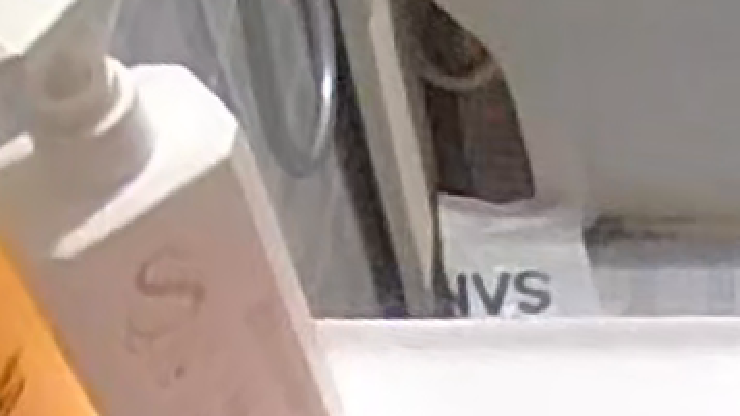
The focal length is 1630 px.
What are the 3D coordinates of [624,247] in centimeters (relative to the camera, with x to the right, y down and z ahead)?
(25.0, 3.9, 158.4)

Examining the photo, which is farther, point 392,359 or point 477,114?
point 477,114

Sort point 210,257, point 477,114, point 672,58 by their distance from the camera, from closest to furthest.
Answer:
point 210,257 < point 672,58 < point 477,114

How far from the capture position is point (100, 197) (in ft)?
1.42

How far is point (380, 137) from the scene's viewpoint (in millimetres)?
1425

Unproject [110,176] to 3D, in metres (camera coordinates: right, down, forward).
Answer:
(-0.067, -0.008, 0.431)

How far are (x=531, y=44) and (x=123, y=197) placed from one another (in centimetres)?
100.2

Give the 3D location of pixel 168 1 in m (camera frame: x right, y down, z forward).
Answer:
(-0.117, -0.122, 0.971)

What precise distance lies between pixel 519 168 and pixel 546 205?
0.05 metres

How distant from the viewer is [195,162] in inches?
17.32

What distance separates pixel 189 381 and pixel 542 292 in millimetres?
1054

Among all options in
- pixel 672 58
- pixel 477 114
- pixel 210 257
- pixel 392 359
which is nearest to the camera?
pixel 210 257

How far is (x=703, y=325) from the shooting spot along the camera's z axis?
0.58m

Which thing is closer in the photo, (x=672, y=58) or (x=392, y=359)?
(x=392, y=359)

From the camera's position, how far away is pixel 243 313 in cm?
49.6

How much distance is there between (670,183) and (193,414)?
1.10m

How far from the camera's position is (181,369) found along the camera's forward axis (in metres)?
0.49

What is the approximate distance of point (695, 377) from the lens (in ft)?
1.96

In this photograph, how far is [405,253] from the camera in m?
1.50

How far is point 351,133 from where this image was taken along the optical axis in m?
1.40

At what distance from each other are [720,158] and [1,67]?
1.21m

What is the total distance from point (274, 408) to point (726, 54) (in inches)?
37.18
